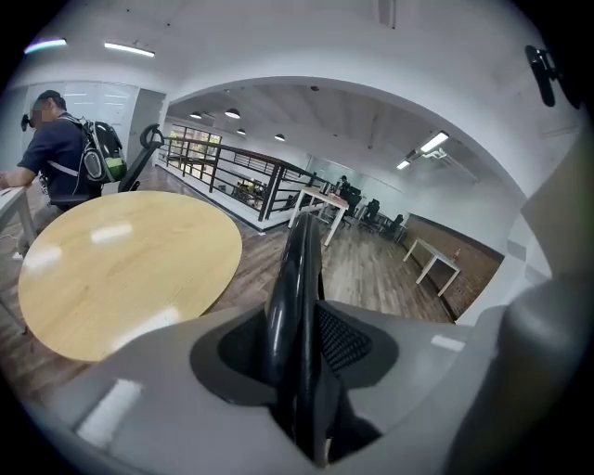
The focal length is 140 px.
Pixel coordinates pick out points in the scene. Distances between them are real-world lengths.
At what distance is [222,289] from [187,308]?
6.9 cm

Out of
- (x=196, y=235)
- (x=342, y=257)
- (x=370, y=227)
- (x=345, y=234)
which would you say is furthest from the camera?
(x=370, y=227)

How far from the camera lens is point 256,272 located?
4.117ft

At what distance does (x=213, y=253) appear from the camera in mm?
285

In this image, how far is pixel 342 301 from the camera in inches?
50.38

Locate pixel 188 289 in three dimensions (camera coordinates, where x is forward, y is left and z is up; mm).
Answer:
(191, 172, -93)

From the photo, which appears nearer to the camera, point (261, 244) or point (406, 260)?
point (261, 244)

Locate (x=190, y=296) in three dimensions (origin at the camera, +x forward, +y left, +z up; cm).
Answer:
(18.5, 16.5, -10.1)

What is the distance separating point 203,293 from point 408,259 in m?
5.12

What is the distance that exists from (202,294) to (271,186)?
1760mm

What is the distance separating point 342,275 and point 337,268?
123 millimetres

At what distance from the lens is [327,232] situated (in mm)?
2979

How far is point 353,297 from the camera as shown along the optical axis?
1.38m

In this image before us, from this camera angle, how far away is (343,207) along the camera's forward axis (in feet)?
6.62

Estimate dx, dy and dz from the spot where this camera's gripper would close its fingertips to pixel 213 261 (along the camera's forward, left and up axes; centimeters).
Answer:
(15.6, 17.5, -0.3)

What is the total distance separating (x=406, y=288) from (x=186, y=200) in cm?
299.1

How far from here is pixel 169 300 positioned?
159 mm

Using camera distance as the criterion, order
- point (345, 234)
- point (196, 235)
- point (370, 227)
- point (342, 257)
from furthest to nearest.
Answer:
point (370, 227), point (345, 234), point (342, 257), point (196, 235)

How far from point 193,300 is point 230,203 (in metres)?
2.32

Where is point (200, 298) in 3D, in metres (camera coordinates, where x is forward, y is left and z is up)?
(0.192, 0.150, -0.105)

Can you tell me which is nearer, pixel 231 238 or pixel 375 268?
pixel 231 238

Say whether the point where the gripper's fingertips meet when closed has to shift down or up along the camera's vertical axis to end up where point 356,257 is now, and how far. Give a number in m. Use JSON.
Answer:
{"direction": "down", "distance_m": 0.365}

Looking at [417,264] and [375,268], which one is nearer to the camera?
[375,268]

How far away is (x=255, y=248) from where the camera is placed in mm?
1576

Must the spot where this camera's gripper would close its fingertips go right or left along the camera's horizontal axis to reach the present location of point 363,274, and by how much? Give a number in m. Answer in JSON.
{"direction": "right", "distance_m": 1.032}

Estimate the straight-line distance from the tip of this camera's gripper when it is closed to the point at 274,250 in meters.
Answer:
1.58

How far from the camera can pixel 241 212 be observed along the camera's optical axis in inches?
82.51
